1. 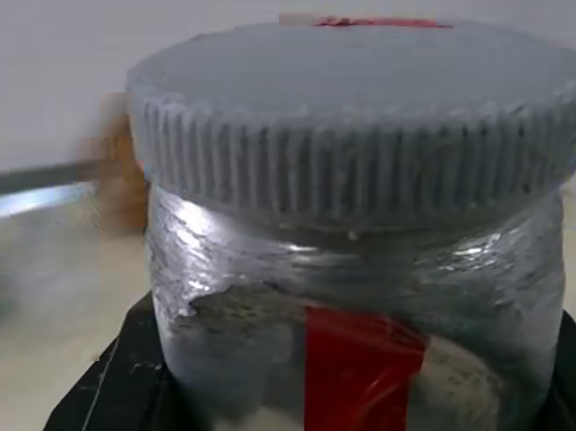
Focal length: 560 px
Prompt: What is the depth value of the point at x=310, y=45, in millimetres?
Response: 69

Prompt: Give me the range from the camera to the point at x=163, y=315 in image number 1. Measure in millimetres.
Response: 64

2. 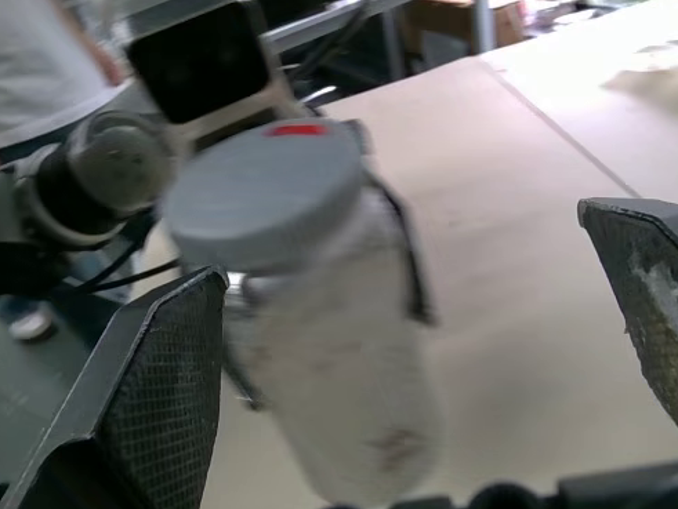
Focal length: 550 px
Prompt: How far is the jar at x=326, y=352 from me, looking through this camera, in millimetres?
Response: 130

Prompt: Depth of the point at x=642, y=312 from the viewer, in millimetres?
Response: 81

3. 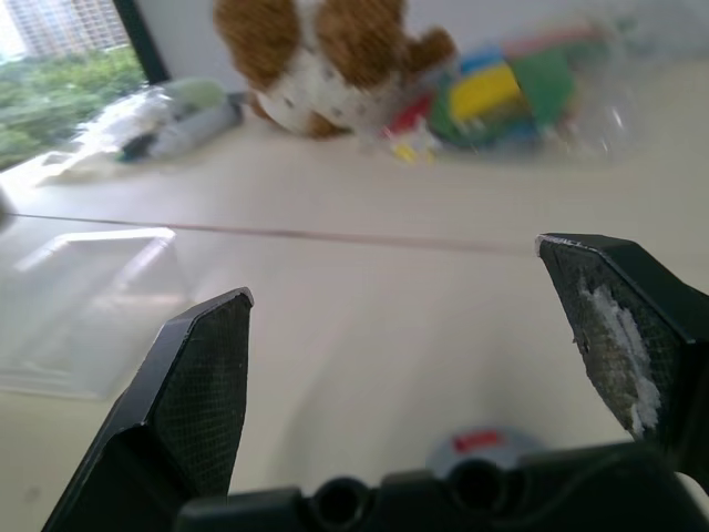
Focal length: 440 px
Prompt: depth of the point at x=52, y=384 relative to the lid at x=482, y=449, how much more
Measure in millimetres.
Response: 71

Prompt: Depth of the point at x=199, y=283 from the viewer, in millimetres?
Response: 287

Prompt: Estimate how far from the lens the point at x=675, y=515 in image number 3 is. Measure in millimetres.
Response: 42

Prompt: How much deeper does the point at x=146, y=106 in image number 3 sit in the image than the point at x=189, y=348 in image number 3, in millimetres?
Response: 503

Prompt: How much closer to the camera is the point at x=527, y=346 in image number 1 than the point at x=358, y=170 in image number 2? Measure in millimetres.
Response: 58

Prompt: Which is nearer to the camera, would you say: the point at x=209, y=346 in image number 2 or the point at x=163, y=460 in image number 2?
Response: point at x=163, y=460 in image number 2

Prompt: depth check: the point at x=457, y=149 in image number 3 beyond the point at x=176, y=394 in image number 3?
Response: Yes.

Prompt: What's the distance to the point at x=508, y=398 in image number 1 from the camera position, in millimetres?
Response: 61

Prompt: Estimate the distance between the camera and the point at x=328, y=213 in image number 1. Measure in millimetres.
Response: 52

